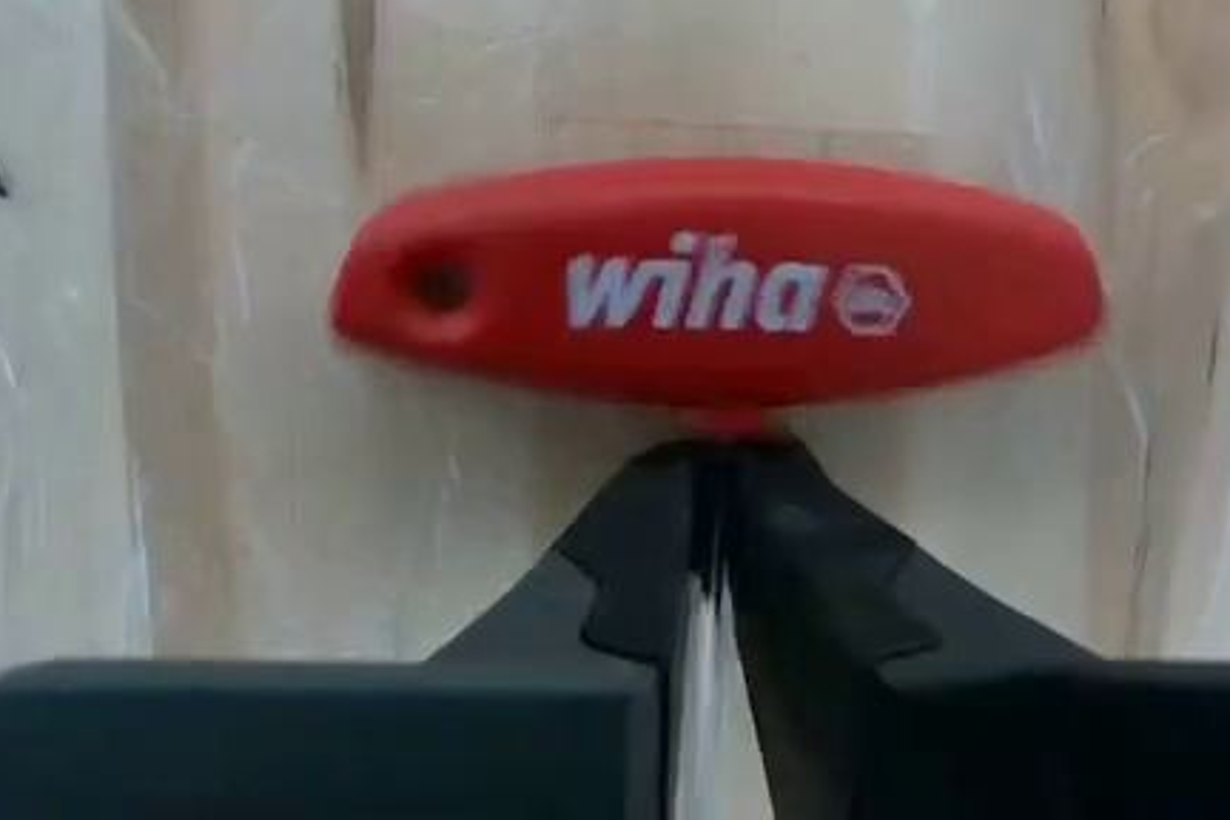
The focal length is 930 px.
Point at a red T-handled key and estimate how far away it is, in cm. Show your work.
Location: (716, 283)
Edge pixels: (717, 160), (717, 411)
Size in pixels = 411 - 160 = 251 px
True size ~ 2.1 cm
Depth = focal length * true size / size in pixels = 930 * 2.1 / 251 = 7.8 cm
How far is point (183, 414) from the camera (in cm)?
7.3
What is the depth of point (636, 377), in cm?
7.5
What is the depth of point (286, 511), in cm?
7.6
